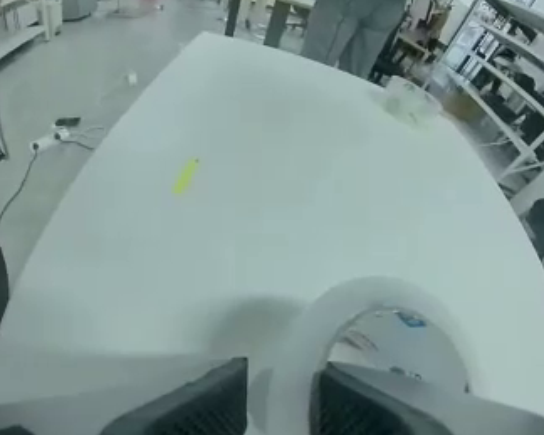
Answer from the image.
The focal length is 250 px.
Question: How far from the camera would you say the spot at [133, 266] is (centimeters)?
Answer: Looks like 14.0 centimeters.

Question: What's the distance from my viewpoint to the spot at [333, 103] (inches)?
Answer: It's 12.7 inches away.

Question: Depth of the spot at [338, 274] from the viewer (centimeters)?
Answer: Approximately 17.0 centimeters.

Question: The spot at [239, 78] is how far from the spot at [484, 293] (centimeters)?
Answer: 37.1 centimeters

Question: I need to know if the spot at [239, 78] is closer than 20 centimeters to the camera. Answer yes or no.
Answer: no

